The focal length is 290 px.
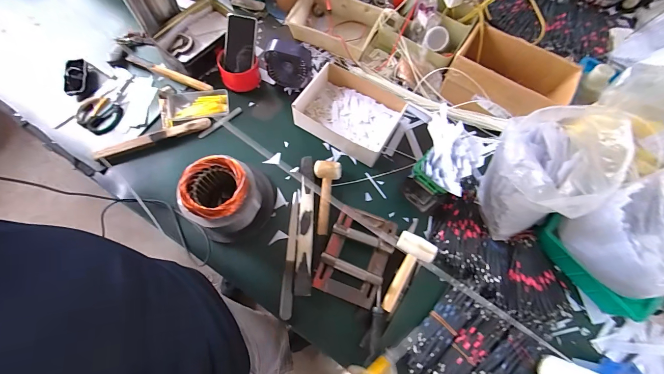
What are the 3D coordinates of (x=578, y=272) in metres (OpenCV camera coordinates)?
(0.550, 0.190, 0.654)

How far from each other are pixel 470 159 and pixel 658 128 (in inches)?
16.02

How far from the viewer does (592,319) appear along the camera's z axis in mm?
656

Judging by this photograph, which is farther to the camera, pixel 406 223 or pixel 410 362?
pixel 406 223

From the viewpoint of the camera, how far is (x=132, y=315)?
28.1 centimetres

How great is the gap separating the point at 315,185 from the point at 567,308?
2.079 feet

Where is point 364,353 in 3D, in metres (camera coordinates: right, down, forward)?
(0.067, 0.344, 0.606)

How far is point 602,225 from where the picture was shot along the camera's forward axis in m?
0.552

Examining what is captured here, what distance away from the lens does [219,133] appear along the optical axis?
77.1 centimetres

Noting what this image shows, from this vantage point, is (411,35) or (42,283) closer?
(42,283)

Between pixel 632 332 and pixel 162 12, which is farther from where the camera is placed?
pixel 162 12

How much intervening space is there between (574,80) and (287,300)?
33.64 inches

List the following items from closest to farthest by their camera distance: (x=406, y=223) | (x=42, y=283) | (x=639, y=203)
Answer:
(x=42, y=283)
(x=639, y=203)
(x=406, y=223)

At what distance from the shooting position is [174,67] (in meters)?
0.820

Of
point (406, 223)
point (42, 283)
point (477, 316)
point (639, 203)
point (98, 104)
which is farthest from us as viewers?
point (98, 104)

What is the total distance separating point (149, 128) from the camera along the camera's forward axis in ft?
2.497

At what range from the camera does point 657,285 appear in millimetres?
495

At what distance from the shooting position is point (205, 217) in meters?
0.551

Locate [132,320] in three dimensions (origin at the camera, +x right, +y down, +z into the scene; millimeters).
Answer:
(-189, 126, 278)

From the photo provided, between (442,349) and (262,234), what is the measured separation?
456 millimetres

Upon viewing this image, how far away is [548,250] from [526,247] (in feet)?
0.193

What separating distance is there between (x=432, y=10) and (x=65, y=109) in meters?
1.277

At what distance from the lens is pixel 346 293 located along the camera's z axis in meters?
0.631
